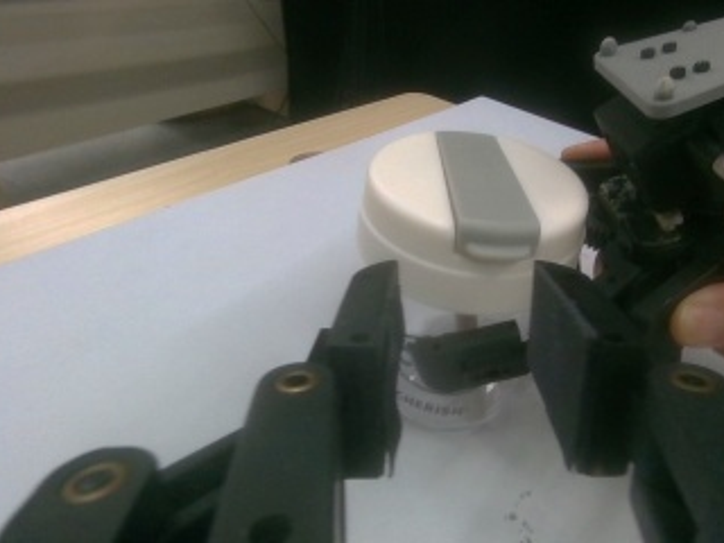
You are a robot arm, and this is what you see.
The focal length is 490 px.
- Determine the physical width of the lid at (471, 216). Use inches.
- Just about 2.9 inches.
- Estimate the distance between the camera and the lid at (471, 216). Use inches.
- It's 5.8 inches away.
